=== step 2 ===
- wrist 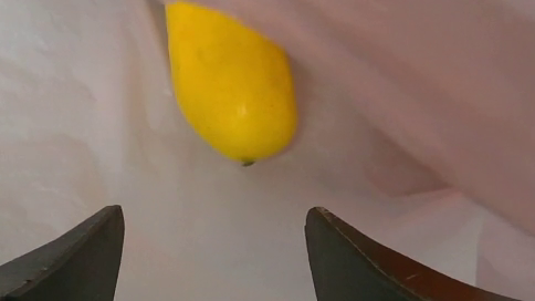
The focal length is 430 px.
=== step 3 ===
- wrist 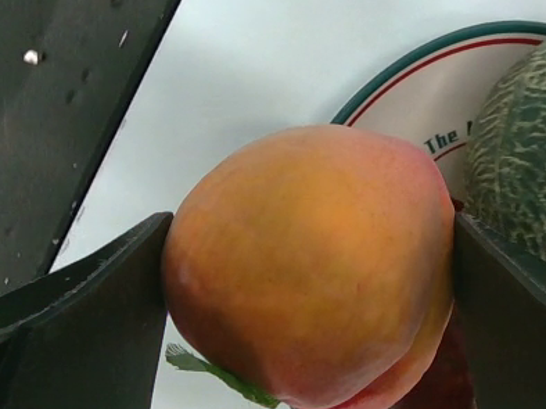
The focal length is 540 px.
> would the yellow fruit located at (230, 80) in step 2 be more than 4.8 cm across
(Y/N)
Y
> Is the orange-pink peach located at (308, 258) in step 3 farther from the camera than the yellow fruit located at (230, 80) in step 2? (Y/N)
N
